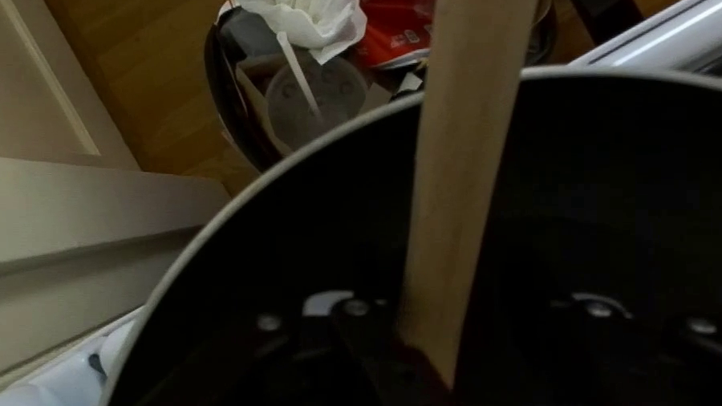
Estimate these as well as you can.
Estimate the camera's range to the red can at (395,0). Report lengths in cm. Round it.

44 centimetres

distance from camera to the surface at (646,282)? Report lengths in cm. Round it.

19 centimetres

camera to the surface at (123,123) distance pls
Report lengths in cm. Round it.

114 centimetres

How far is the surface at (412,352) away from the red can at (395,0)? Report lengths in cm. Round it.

38 centimetres

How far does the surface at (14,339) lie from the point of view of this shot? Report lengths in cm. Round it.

38 centimetres

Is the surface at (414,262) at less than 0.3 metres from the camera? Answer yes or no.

Yes

